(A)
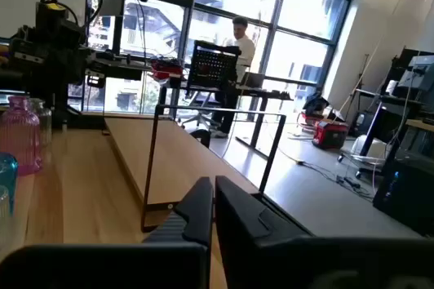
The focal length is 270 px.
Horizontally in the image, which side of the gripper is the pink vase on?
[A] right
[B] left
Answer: B
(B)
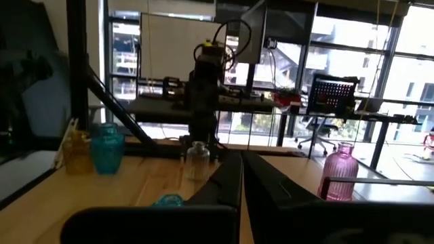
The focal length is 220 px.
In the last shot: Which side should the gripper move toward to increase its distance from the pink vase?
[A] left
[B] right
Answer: A
